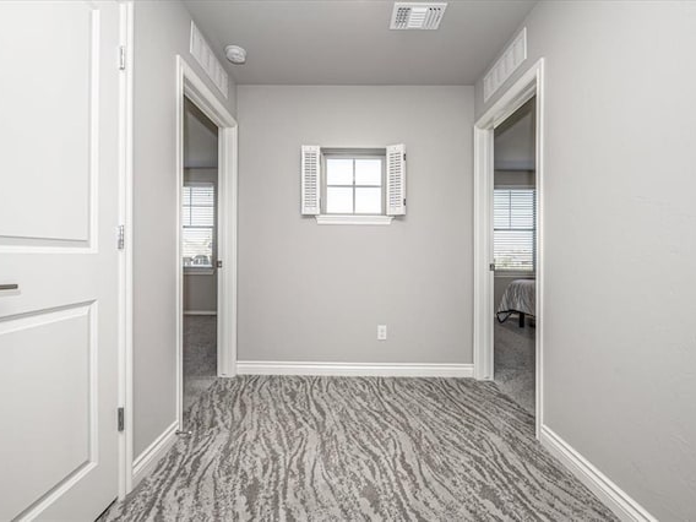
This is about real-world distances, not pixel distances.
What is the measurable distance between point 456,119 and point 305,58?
1.38 metres

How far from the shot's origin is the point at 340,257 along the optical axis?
329 centimetres

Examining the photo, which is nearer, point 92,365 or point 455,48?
point 92,365

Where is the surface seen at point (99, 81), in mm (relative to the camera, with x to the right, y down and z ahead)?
(-955, -690, 1418)

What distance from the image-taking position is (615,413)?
1.58 meters

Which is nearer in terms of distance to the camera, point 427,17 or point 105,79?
point 105,79

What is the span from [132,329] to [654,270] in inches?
81.9

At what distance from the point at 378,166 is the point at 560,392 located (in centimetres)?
224

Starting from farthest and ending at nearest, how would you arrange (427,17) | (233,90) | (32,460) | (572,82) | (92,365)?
1. (233,90)
2. (427,17)
3. (572,82)
4. (92,365)
5. (32,460)

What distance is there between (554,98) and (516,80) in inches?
21.4

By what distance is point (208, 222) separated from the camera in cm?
645

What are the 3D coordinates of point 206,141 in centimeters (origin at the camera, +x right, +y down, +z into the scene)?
(-200, -168, 525)

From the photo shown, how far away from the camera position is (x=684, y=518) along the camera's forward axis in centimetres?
126

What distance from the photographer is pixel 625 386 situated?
5.01ft

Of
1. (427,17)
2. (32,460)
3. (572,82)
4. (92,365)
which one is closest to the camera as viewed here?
(32,460)

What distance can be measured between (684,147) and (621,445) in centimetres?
115

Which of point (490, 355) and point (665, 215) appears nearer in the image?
point (665, 215)

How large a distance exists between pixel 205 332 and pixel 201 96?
3603 millimetres

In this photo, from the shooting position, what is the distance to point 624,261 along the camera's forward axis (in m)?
1.53

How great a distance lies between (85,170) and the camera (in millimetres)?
1359

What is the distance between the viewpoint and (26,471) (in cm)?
111

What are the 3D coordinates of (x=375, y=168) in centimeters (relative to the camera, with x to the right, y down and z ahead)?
(24, -83, 339)

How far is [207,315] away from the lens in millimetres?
6425
